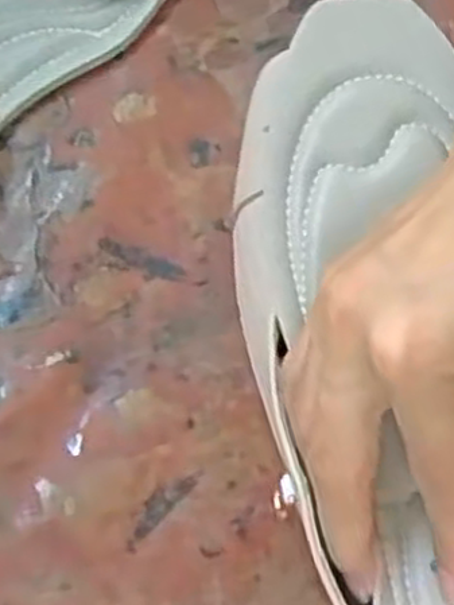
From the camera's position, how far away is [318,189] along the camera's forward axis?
1.018 ft

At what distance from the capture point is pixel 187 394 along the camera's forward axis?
344 mm

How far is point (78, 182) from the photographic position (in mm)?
369

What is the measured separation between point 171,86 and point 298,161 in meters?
0.09

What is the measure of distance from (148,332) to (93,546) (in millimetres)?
76

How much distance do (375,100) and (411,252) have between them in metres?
0.08

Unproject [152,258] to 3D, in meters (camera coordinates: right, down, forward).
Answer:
(-0.028, -0.017, 0.360)

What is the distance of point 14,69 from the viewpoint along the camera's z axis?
1.252 feet

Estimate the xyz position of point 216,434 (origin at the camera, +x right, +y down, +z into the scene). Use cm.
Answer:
(-0.3, 4.6, 33.9)

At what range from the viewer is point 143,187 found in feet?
1.20

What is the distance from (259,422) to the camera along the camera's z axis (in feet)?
1.11

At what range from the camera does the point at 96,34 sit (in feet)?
1.25

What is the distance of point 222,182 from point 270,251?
0.190 feet

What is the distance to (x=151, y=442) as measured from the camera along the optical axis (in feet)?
1.11

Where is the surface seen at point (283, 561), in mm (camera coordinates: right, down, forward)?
(20, 88, 326)

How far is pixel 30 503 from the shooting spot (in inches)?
13.32
